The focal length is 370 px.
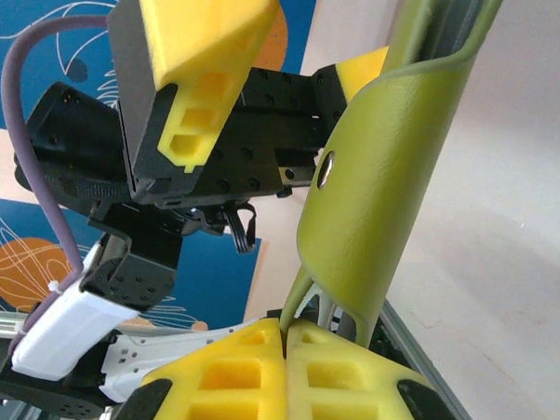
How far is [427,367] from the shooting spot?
0.378 m

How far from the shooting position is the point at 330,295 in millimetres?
81

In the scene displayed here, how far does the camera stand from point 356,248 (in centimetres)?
7.9

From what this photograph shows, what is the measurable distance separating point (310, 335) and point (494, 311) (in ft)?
0.932

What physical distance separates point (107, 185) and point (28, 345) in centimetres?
23.3

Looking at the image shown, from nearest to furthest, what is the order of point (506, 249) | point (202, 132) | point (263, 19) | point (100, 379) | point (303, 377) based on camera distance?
1. point (303, 377)
2. point (263, 19)
3. point (202, 132)
4. point (506, 249)
5. point (100, 379)

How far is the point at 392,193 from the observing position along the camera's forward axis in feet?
0.250

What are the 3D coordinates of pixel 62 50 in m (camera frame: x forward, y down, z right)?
(0.564, -0.249, -0.340)

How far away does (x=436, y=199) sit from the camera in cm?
40.4

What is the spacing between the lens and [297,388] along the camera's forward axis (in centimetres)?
6.1

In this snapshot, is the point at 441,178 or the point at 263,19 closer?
the point at 263,19

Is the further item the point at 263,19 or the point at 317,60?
the point at 317,60

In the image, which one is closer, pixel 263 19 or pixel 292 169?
pixel 263 19

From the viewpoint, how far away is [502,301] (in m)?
0.295

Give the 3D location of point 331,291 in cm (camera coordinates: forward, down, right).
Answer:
(8.1, 1.8, 1.1)

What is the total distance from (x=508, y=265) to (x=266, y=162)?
0.775 ft

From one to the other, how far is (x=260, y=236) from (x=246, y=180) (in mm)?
550

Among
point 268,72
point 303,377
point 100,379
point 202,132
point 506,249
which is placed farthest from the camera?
point 100,379

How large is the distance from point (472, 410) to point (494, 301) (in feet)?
0.310

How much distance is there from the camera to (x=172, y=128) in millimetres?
110

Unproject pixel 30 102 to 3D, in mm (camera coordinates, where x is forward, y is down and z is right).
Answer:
(584, -173, -405)

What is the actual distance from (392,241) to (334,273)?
0.014m

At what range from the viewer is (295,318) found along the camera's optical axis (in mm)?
89
